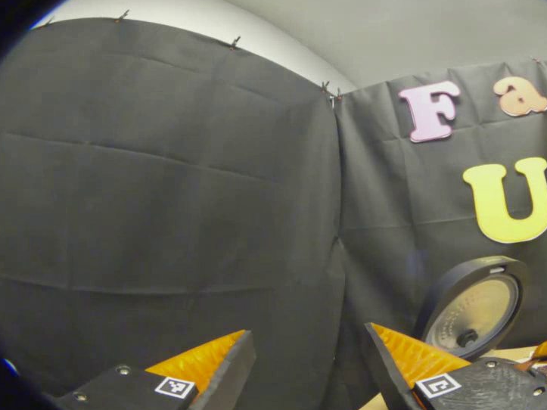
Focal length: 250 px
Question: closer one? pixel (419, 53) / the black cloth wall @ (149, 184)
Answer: The black cloth wall @ (149, 184).

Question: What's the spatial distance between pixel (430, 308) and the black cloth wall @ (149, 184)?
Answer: Around 28 inches.

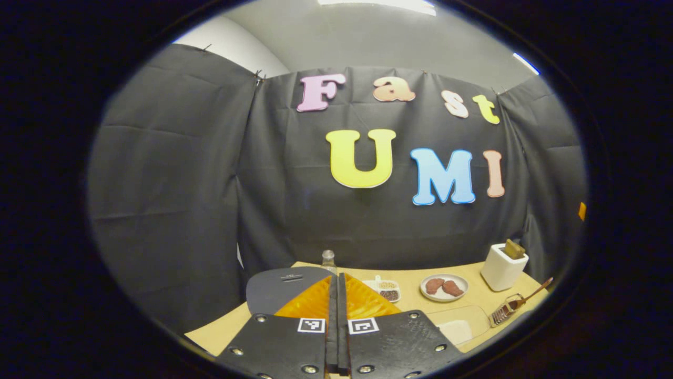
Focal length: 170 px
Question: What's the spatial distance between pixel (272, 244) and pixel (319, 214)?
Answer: Around 15 inches.

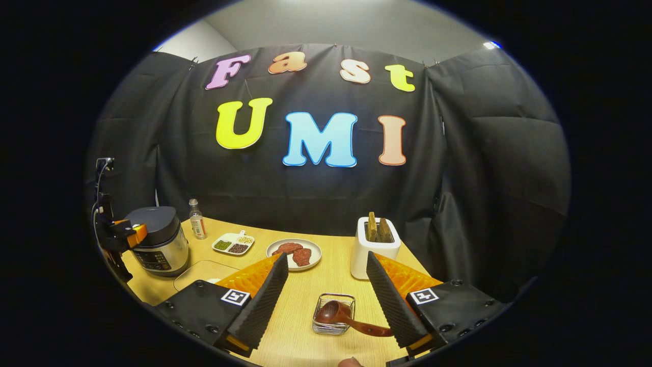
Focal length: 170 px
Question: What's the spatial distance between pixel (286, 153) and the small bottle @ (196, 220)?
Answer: Around 22 inches.

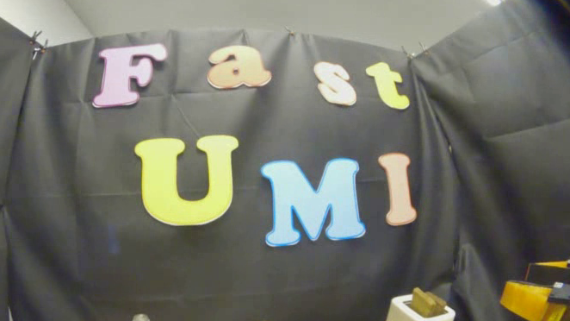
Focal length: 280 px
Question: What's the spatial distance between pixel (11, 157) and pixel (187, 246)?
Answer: Around 35 inches.

